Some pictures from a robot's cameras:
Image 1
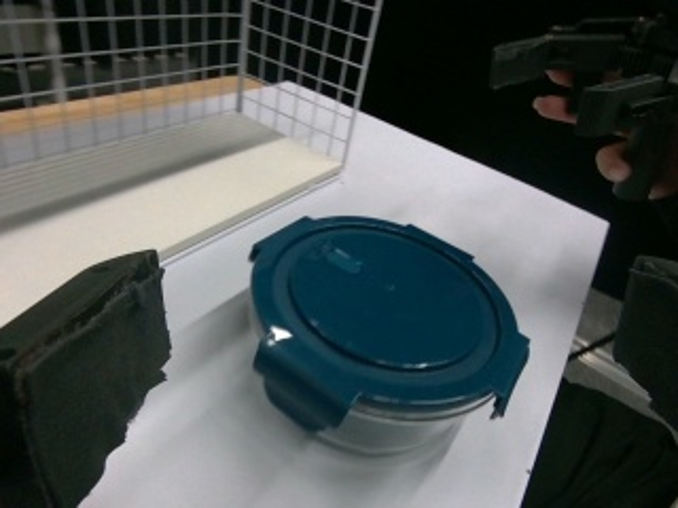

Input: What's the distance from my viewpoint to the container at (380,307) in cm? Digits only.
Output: 24
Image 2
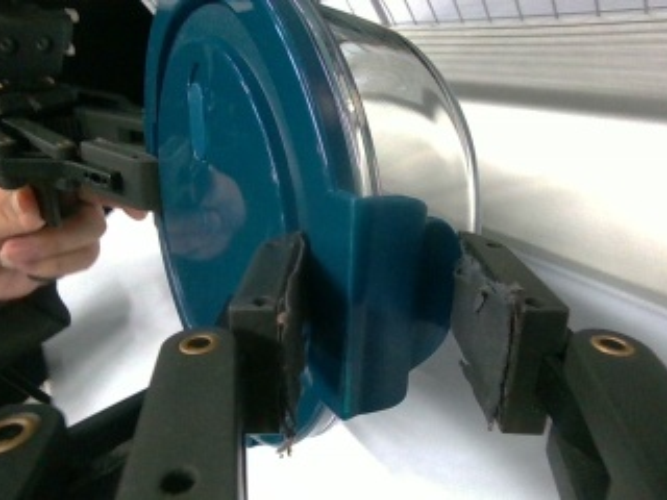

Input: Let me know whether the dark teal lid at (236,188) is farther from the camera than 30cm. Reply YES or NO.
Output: NO
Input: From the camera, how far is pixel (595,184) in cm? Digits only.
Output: 20
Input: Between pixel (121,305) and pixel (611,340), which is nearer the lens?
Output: pixel (611,340)
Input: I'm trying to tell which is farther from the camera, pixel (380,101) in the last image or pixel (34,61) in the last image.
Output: pixel (34,61) in the last image
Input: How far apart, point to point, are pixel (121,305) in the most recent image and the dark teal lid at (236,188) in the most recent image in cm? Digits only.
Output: 30
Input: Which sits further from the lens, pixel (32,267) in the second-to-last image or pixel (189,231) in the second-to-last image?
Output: pixel (189,231) in the second-to-last image
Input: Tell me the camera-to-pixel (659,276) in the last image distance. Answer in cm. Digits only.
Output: 16
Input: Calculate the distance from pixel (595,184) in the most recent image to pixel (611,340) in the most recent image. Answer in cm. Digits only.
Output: 16
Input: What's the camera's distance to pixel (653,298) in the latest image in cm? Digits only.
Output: 17
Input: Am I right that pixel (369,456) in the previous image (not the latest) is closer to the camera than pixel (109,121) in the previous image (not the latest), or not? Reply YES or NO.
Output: YES
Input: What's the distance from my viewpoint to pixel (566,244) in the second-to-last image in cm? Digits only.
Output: 48
